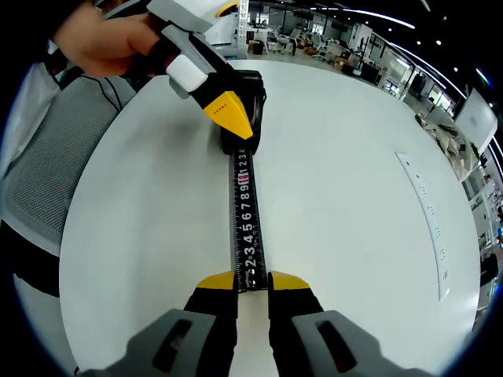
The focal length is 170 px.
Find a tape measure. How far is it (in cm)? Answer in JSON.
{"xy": [250, 270], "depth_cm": 11.3}
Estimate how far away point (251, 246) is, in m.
0.123
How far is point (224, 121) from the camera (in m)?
0.130
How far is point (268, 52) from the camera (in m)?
3.038
